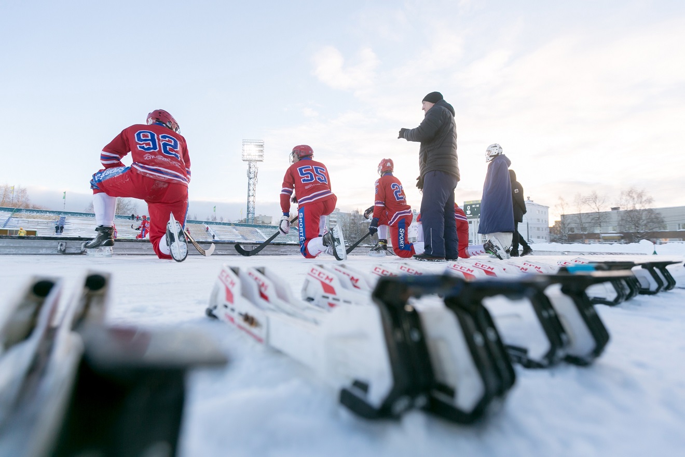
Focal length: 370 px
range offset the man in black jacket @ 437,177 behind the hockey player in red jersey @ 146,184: 0.56 m
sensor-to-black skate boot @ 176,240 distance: 3.58 m
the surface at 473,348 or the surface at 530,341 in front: the surface at 473,348
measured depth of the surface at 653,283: 2.03 m
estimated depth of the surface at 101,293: 1.15 m
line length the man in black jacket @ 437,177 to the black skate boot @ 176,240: 2.69 m
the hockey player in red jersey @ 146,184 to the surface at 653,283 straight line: 3.75 m
